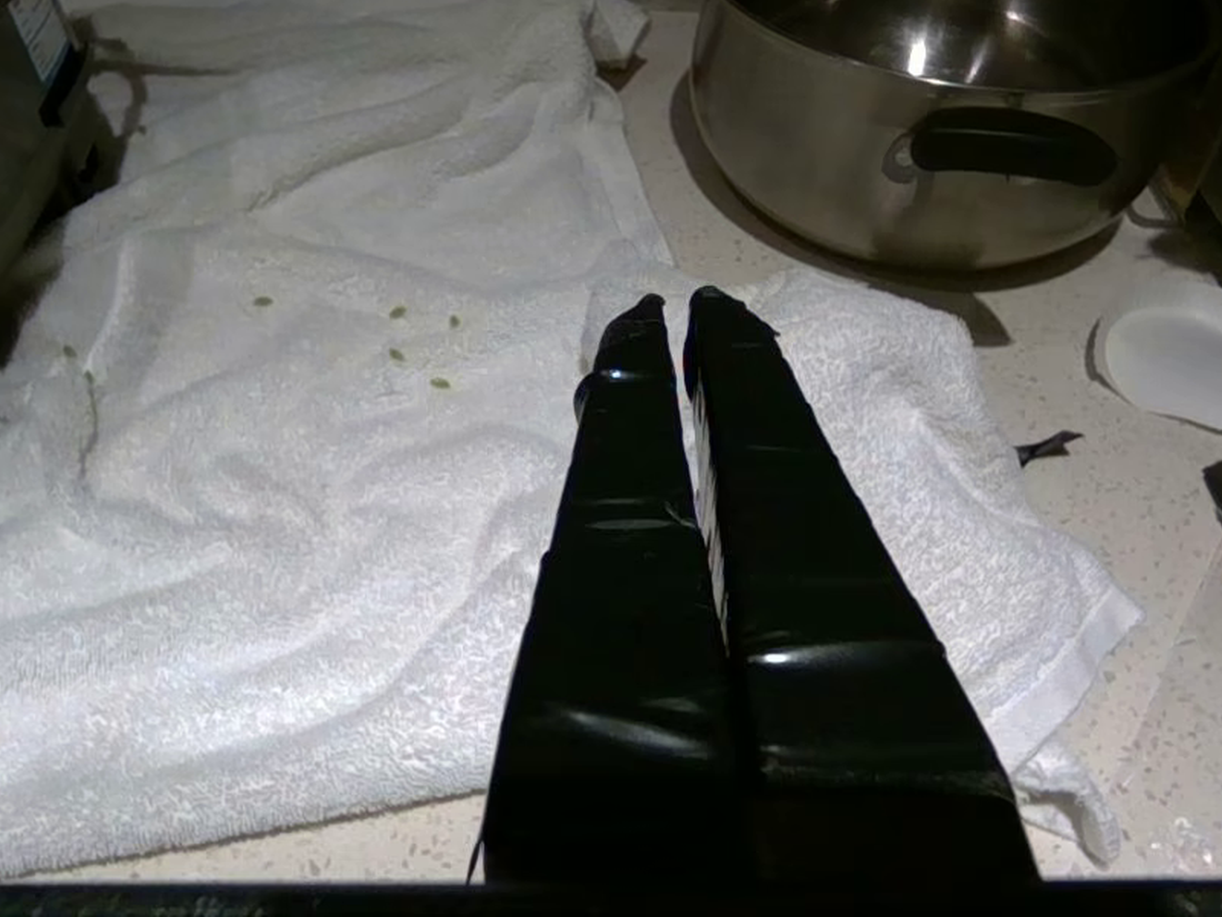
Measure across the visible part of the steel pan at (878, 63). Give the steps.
Real size: about 21.6 cm
Edge pixels: (691, 54), (1189, 78)
Size in pixels = sqrt((1189 - 691)^2 + (78 - 54)^2) = 499 px
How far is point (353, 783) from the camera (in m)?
0.30
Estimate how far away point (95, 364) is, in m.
0.41
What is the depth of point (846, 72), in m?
0.41
